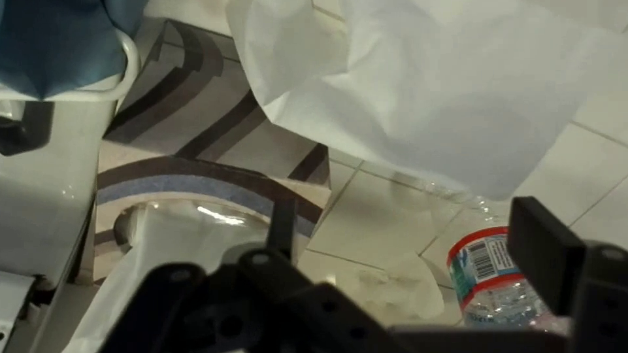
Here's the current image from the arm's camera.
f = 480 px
how far away is the spot at (80, 132) from the camera in this shot
Answer: The spot at (80, 132) sits about 37.6 centimeters away.
What depth would a depth sensor at the camera report for the spot at (314, 38)?
Answer: The camera is 31.8 centimeters from the spot at (314, 38).
For this photo, is the spot at (153, 226) or the spot at (386, 202) closer to the camera?
Answer: the spot at (153, 226)
